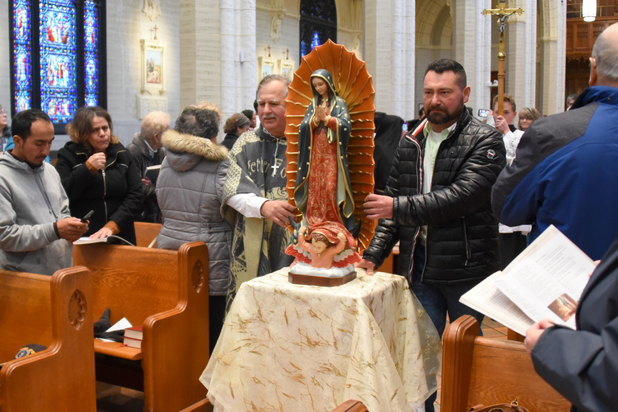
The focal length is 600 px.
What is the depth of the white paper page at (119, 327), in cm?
361.3
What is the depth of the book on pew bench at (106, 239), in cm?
370.3
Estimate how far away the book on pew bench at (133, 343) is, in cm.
337.5
